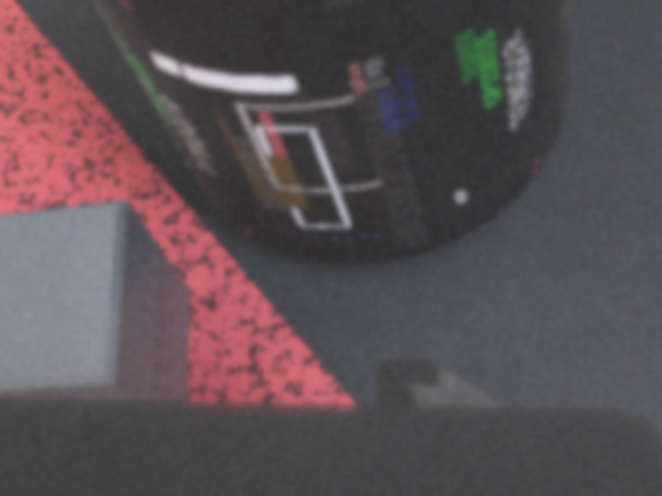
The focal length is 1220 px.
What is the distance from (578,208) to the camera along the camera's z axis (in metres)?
0.22

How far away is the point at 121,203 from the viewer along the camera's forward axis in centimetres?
19.5

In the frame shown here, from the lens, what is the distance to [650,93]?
0.759ft

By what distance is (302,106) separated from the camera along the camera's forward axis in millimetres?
175

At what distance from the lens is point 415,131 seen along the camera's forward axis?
0.18 meters

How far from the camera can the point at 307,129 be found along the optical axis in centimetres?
18.0

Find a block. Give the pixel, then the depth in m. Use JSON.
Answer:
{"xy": [21, 308], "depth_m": 0.190}

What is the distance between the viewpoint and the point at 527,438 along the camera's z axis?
0.226 ft

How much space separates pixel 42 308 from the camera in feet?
0.62
